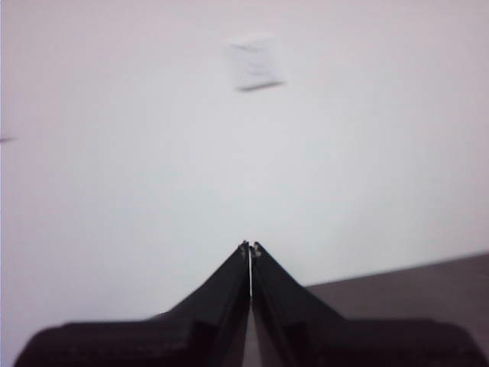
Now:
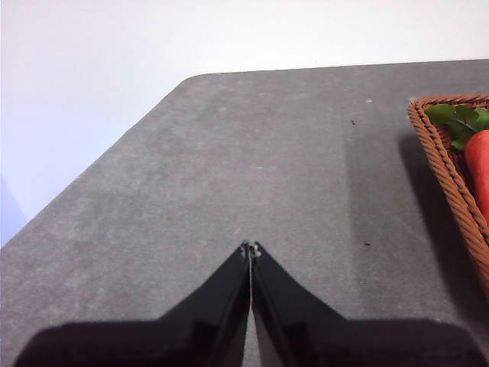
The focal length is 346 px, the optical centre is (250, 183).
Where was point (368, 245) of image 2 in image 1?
out of view
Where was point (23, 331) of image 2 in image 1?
out of view
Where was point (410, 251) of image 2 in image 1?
out of view
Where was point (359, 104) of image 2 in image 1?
hidden
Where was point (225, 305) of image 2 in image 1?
on the gripper
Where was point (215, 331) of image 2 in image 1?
on the gripper
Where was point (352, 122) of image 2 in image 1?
out of view
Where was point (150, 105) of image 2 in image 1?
hidden
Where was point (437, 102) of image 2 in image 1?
out of view
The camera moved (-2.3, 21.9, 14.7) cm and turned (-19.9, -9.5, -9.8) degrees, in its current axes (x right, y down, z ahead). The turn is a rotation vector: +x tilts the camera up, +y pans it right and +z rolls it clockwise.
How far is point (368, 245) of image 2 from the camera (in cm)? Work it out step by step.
In image 1: out of view, so can't triangulate
Depth ≈ 29.2 cm
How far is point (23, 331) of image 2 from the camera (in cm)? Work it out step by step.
In image 1: out of view, so can't triangulate
Depth ≈ 25.7 cm
